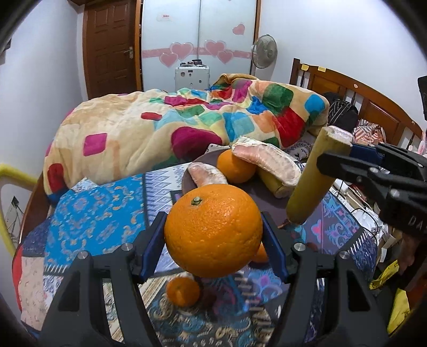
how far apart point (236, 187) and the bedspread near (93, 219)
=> 23.3 centimetres.
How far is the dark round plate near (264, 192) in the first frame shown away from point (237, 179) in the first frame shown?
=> 4.7 centimetres.
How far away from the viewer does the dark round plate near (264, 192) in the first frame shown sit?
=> 25.0 centimetres.
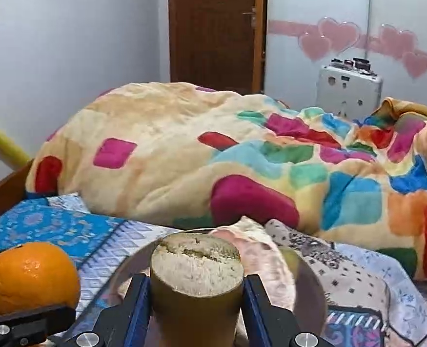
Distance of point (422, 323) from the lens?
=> 36.0 centimetres.
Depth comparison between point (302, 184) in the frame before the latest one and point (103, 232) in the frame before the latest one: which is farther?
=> Point (103, 232) in the frame before the latest one.
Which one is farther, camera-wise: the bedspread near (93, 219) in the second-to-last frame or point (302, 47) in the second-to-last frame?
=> Point (302, 47) in the second-to-last frame.
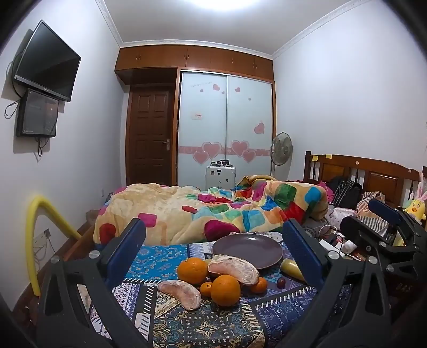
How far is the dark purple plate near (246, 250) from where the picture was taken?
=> 42.4 centimetres.
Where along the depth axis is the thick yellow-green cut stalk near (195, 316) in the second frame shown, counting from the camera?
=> 9.8 centimetres.
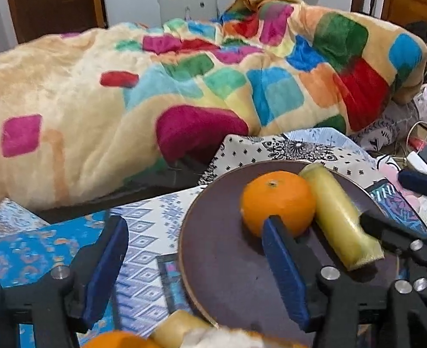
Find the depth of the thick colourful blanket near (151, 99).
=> 40.3 centimetres.
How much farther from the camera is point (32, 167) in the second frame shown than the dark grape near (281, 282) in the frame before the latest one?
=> 45.4 centimetres.
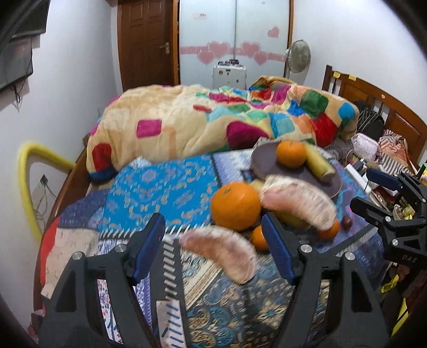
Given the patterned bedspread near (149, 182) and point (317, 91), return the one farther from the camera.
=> Point (317, 91).
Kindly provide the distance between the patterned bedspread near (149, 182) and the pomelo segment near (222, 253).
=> 18.6 centimetres.
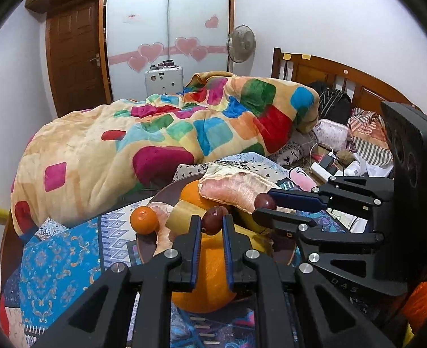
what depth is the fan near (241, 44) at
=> 132.9 centimetres.
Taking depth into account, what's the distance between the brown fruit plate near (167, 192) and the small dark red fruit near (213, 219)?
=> 14.4 centimetres.
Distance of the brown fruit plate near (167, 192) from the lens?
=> 24.5 centimetres.
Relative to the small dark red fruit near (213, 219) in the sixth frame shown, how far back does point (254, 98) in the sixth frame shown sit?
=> 51.1 centimetres.
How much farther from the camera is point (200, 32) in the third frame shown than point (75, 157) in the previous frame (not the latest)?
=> 60.5 centimetres.
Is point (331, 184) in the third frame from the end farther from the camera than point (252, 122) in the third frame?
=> No.
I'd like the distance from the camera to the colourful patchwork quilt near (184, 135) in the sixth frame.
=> 49.0 centimetres.
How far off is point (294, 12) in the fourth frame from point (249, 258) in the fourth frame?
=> 71.8 centimetres.
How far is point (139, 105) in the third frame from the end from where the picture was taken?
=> 40.0 centimetres.
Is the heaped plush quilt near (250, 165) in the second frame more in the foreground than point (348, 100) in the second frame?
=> Yes.
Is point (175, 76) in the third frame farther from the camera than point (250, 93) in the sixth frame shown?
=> Yes.
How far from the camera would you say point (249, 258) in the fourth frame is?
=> 21.4 centimetres.
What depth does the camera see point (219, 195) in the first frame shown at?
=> 9.8 centimetres.
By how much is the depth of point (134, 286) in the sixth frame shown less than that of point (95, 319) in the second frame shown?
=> 17.4 centimetres.
